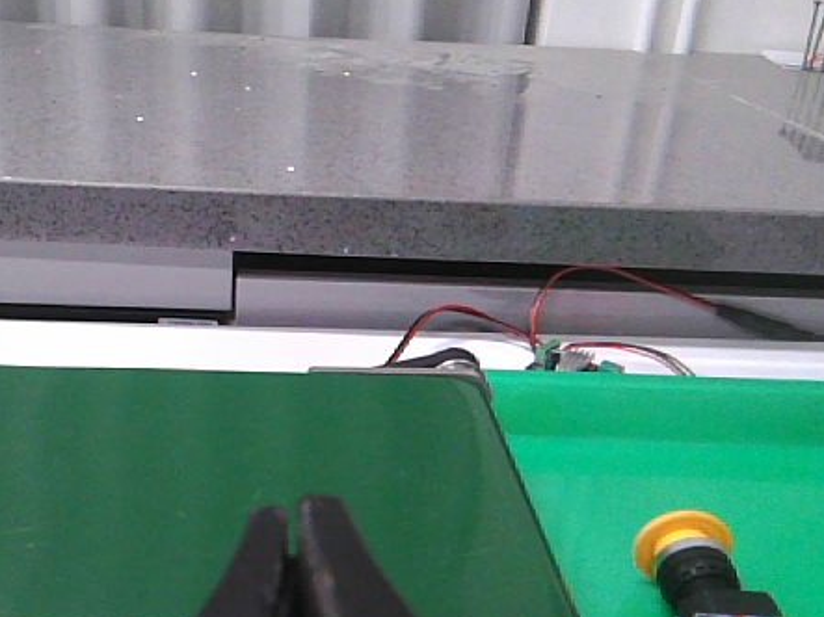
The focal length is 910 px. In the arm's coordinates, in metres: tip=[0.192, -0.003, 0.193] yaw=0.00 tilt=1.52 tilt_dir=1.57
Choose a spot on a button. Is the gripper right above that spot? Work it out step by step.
Button: at (718, 616)
Where the gripper would land: below the picture
Offset right in the picture ~ 0.145 m
Offset up in the picture ~ 0.162 m
Picture right, in the arm's axes = (cos(yaw), sin(yaw)) = (cos(0.00), sin(0.00)) = (1.000, 0.000)
Picture up, in the arm's axes = (-sin(yaw), cos(yaw)) = (0.000, 1.000)
Move = offset right * picture right + offset up * picture up = 0.145 * (1.000, 0.000) + 0.162 * (0.000, 1.000) = (0.145, 0.162) m
New position = tip + move = (0.192, -0.003) + (0.145, 0.162) = (0.337, 0.159) m
Length of the move = sqrt(0.145**2 + 0.162**2) = 0.217 m
Lined up (within 0.02 m)? 0.217 >= 0.02, so no
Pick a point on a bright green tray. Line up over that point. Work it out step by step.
Bright green tray: at (815, 513)
Where the gripper would land: below the picture
Offset right in the picture ~ 0.237 m
Offset up in the picture ~ 0.265 m
Picture right, in the arm's axes = (cos(yaw), sin(yaw)) = (cos(0.00), sin(0.00)) = (1.000, 0.000)
Picture up, in the arm's axes = (-sin(yaw), cos(yaw)) = (0.000, 1.000)
Move = offset right * picture right + offset up * picture up = 0.237 * (1.000, 0.000) + 0.265 * (0.000, 1.000) = (0.237, 0.265) m
New position = tip + move = (0.192, -0.003) + (0.237, 0.265) = (0.429, 0.262) m
Length of the move = sqrt(0.237**2 + 0.265**2) = 0.356 m
Lined up before the move (within 0.02 m)? 0.356 >= 0.02, so no
